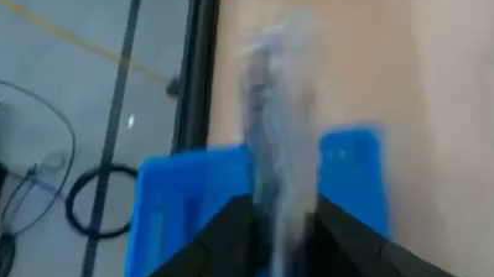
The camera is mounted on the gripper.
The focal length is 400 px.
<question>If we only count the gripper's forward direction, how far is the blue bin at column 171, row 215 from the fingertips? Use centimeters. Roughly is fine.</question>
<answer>13 centimeters</answer>
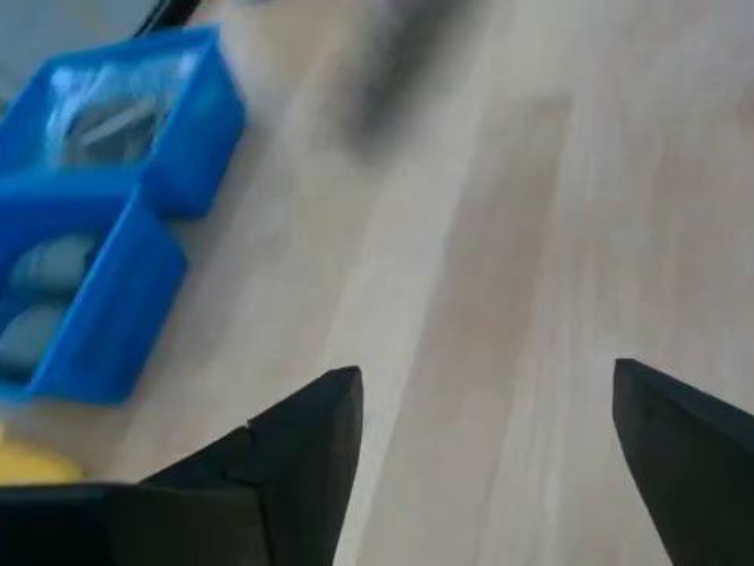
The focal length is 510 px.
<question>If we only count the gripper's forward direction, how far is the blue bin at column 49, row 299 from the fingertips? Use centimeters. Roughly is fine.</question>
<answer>15 centimeters</answer>
